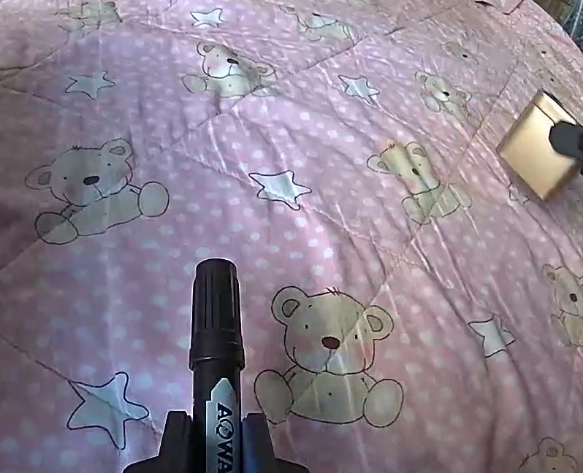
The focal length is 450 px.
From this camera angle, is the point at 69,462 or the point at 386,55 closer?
the point at 69,462

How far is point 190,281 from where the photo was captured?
0.557 ft

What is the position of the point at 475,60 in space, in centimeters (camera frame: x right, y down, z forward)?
(20.1, -19.3, 42.8)

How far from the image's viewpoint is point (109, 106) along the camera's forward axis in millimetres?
222

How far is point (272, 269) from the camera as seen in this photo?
0.185m

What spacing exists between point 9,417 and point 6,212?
0.301 feet

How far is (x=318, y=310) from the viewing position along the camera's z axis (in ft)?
0.587

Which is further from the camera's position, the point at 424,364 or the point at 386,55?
the point at 386,55

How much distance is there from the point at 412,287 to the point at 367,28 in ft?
0.926

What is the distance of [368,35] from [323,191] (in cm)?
22.0

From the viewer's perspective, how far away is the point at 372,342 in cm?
17.7

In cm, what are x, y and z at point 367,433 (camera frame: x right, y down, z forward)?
(3.0, 7.1, 15.2)

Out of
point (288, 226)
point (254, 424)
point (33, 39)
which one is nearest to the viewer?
point (254, 424)

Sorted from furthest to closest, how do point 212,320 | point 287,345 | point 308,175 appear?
point 308,175, point 287,345, point 212,320

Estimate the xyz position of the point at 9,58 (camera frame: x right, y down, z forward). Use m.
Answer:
(-0.172, -0.123, 0.231)

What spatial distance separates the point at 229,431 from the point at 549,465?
161 millimetres

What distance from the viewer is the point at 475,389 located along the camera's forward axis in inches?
6.98

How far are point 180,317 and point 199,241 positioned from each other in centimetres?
3.7

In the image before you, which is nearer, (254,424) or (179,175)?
(254,424)

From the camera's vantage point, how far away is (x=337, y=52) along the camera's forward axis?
327 mm

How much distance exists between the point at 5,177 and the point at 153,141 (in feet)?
0.244

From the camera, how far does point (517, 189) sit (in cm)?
29.0

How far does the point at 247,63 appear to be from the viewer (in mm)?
281
